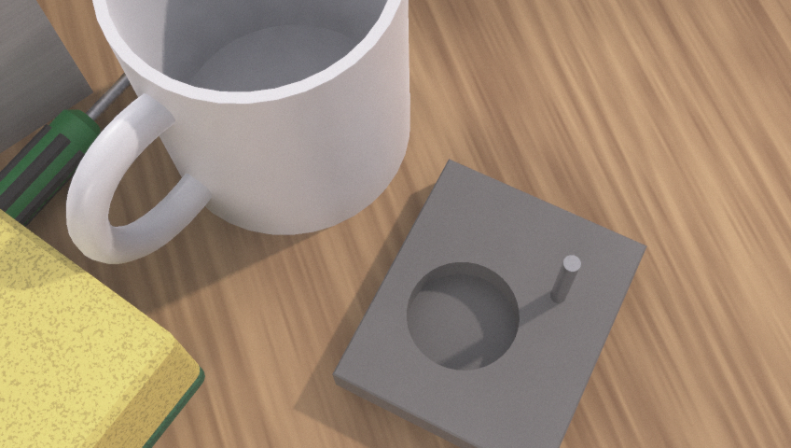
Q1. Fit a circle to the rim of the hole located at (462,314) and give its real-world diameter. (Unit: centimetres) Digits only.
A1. 3.1

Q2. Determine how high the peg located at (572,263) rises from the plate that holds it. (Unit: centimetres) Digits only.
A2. 2.6

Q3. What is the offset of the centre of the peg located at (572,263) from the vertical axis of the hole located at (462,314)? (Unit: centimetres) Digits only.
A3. 2.7

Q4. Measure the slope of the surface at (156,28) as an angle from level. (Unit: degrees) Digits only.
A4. 90

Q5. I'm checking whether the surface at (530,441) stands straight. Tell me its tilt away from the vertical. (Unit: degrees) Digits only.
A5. 90

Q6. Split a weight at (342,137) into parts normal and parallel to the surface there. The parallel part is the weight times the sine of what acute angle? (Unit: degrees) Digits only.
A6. 90

